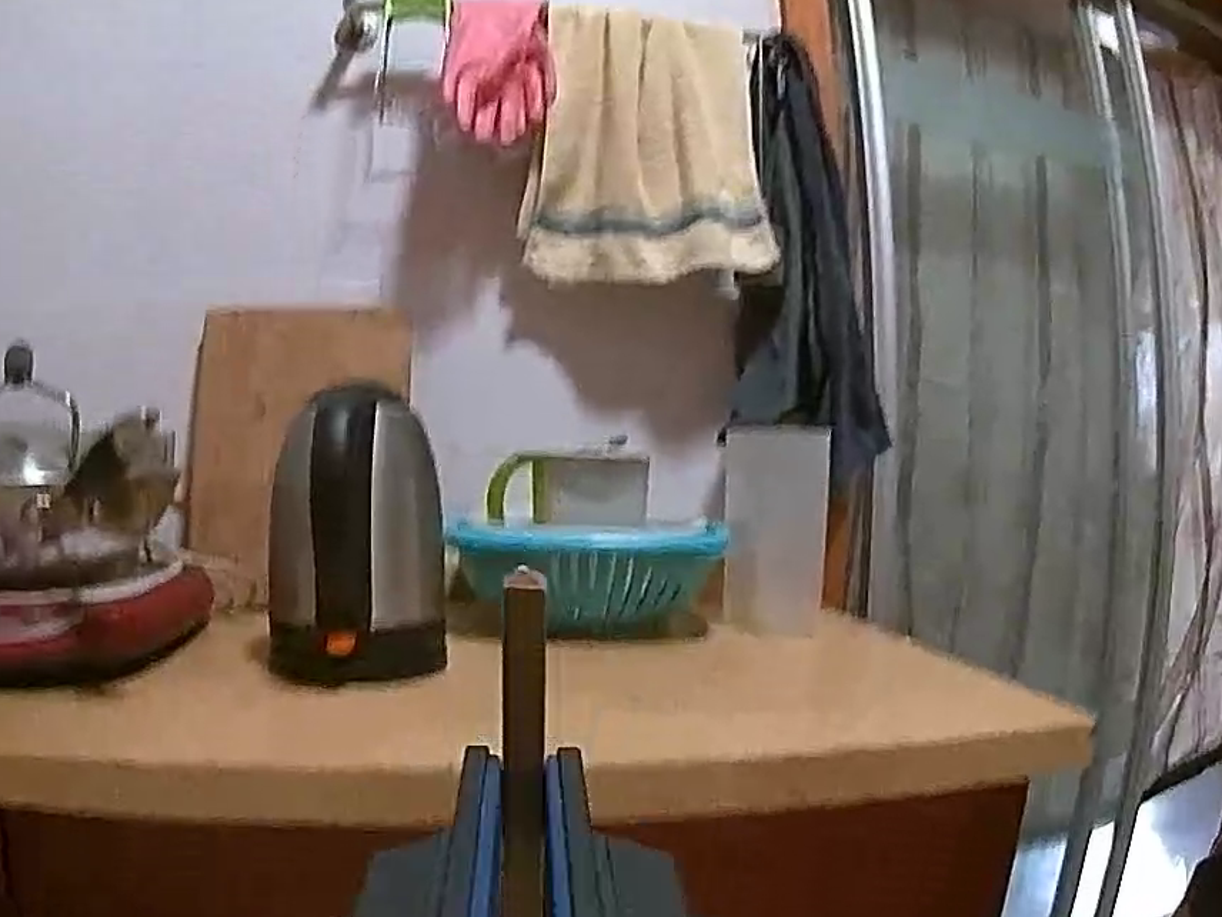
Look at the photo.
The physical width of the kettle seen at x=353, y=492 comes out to 13.8 centimetres.
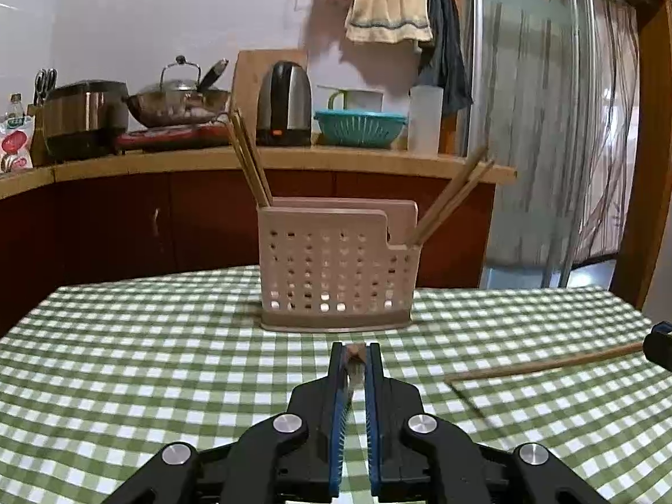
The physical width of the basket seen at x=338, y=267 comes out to 17.9 centimetres.
